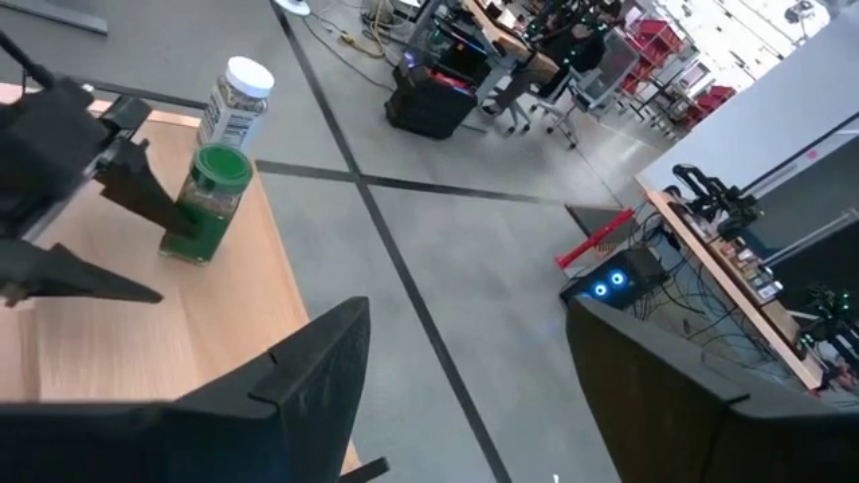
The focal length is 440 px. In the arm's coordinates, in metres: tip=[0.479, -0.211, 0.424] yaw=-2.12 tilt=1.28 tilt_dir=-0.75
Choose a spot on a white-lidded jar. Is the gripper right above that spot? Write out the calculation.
White-lidded jar: pixel (236, 102)
Spot straight below the gripper: below the image
Gap right in the image ≈ -0.117 m
Gap up in the image ≈ 0.344 m
Image right, in the arm's axes = (cos(yaw), sin(yaw)) = (cos(-2.12), sin(-2.12)) = (-0.522, -0.853)
Image up, in the arm's axes = (-sin(yaw), cos(yaw)) = (0.853, -0.522)
Move = gap right × image right + gap up × image up = -0.117 × (-0.522, -0.853) + 0.344 × (0.853, -0.522) = (0.355, -0.080) m
Goal = tip + move = (0.479, -0.211) + (0.355, -0.080) = (0.834, -0.291) m
Length of the move = √(0.355² + (-0.080)²) = 0.364 m
Lined up (within 0.02 m)? 0.364 ≥ 0.02, so no
